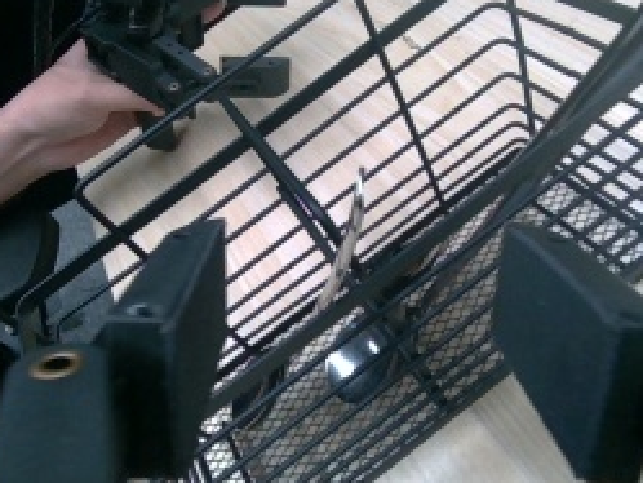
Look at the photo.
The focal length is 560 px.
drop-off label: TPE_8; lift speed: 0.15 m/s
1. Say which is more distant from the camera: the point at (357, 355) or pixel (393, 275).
point at (357, 355)
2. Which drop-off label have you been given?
TPE_8
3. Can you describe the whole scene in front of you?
A black wire basket with a mesh bottom sits on a light wood-look surface, with a shiny rounded metal object and a long thin item inside it. At the upper left, a person's hand is holding a black mechanical device. Two dark gripper fingers show at the left and right edges of the view.
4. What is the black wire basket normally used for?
Holding or storing items
